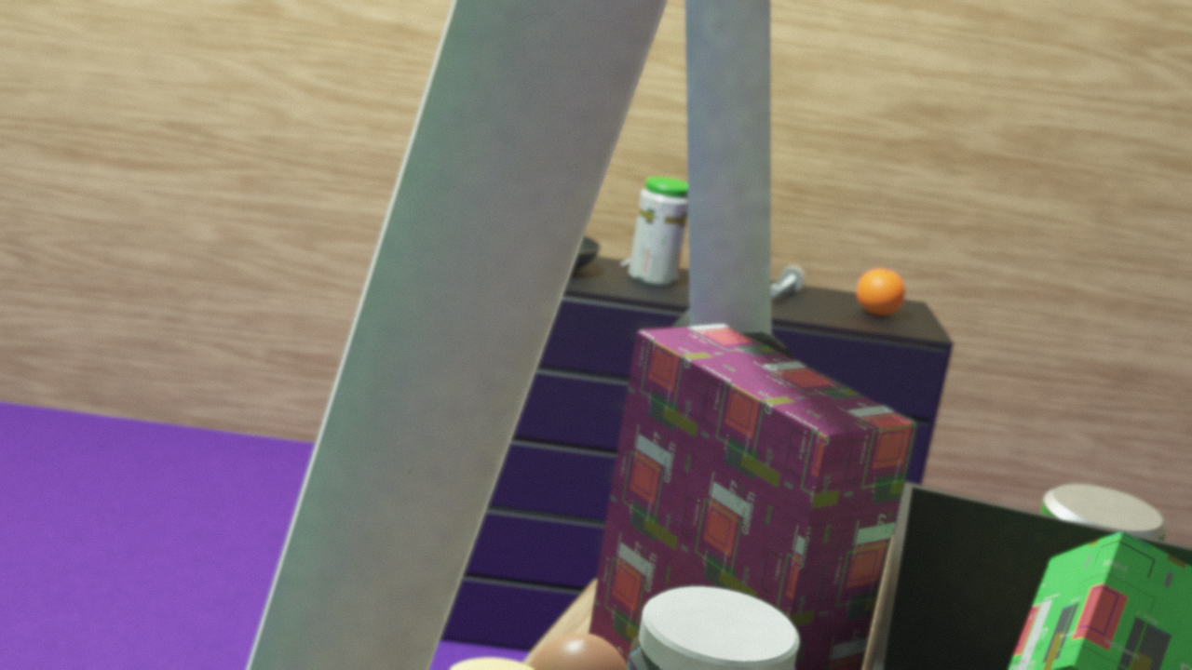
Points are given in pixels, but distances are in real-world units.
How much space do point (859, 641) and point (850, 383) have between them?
5.065 feet

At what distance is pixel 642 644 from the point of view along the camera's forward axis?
0.710 metres

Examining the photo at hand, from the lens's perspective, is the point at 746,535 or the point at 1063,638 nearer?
the point at 1063,638

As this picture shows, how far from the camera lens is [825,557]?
0.818 metres

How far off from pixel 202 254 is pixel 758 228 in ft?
7.293

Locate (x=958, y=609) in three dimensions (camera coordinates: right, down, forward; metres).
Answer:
(0.216, 0.163, 0.978)

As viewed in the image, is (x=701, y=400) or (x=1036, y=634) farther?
(x=701, y=400)

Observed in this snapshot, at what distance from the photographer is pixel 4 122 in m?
2.964

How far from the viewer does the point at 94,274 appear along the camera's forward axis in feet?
10.018

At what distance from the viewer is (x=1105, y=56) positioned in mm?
2948

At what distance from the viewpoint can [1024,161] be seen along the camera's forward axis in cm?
300.6

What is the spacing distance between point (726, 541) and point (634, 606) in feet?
0.309

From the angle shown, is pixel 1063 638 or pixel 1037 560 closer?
pixel 1063 638

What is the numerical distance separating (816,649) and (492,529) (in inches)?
64.37

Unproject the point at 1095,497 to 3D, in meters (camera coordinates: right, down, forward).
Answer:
(0.311, 0.101, 1.020)

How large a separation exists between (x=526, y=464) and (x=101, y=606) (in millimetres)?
674

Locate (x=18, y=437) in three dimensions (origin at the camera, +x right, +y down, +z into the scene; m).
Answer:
(-1.051, 0.187, 2.985)

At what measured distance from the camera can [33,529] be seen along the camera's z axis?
265.4 cm

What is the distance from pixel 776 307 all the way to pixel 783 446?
1.616 m

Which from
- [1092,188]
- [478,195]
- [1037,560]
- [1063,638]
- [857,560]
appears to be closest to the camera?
[478,195]

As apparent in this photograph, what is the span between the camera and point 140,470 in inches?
115.33

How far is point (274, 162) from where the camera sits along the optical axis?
2992mm

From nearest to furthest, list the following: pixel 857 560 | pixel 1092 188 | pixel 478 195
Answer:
pixel 478 195, pixel 857 560, pixel 1092 188
